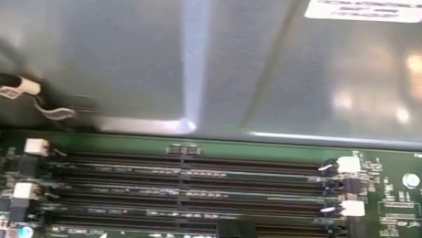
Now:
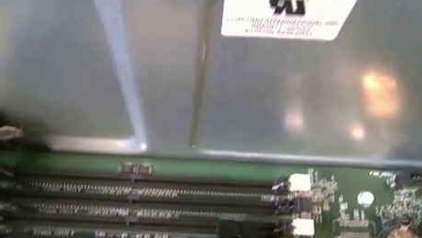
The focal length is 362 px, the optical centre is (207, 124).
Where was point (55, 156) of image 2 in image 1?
[103, 136]
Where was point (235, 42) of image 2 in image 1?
[315, 25]
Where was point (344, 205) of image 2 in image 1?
[389, 187]
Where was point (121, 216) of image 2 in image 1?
[172, 195]
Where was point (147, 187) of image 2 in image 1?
[196, 167]
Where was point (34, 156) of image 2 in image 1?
[83, 137]
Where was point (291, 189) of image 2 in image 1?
[340, 170]
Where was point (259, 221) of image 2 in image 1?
[307, 201]
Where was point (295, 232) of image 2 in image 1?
[344, 212]
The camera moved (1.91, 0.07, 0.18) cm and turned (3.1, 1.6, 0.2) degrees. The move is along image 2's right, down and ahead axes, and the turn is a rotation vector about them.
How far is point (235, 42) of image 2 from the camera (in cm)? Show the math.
Match in image 1: (315, 25)
Lens distortion: small
With the camera's turn undone = (315, 25) rotated by (-3.1, -1.6, -0.2) degrees = (302, 46)
Parallax in x = 302 - 235 = 67 px
Pixels from centre = 302 - 207 = 95 px
Depth = (focal length · move right - pixels from centre · move ahead) / parallax = (362 · 1.91 - 95 · 0.18) / 67 = (691.42 - 17.1) / 67 = 674.32 / 67 = 10.1 cm
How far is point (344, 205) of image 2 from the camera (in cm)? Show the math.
Match in image 1: (389, 187)
Lens distortion: small
With the camera's turn undone = (389, 187) rotated by (-3.1, -1.6, -0.2) degrees = (379, 206)
Parallax in x = 379 - 344 = 35 px
Pixels from centre = 379 - 207 = 172 px
Depth = (focal length · move right - pixels from centre · move ahead) / parallax = (362 · 1.91 - 172 · 0.18) / 35 = (691.42 - 30.96) / 35 = 660.46 / 35 = 18.9 cm
